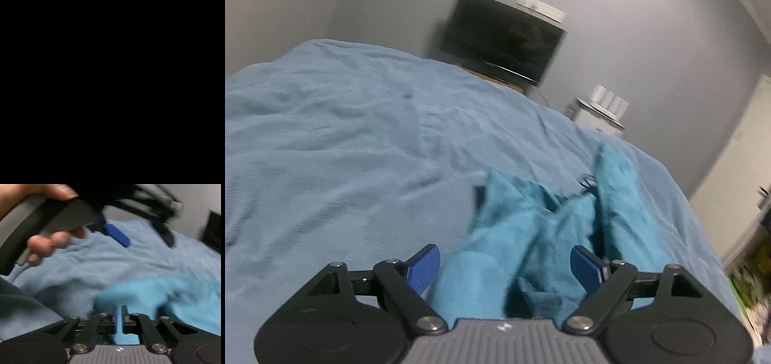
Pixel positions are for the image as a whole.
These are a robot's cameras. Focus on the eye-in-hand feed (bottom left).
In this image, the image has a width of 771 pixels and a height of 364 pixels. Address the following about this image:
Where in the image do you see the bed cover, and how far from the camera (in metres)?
(101, 265), 0.360 metres

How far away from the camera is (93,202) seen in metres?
0.139

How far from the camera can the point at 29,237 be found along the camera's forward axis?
11.6 centimetres

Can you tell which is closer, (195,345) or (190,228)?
(195,345)

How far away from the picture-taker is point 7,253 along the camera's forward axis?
0.347ft

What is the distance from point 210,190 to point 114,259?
7.384ft

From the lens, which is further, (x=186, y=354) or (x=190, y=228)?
(x=190, y=228)

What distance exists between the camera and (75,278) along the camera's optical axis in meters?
0.290

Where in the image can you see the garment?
(209, 303)

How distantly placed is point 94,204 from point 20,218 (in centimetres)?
8.5

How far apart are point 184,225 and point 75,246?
2194 mm

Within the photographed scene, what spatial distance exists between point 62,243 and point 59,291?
0.150m

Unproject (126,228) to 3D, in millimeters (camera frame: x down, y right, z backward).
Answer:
(-268, 91, -750)

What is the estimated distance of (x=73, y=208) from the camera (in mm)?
130

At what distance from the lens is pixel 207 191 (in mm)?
1441

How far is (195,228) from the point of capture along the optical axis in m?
1.819

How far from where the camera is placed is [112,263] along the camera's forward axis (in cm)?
38.6

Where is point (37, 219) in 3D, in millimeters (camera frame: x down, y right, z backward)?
(-56, -77, -117)

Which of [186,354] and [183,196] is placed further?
[183,196]
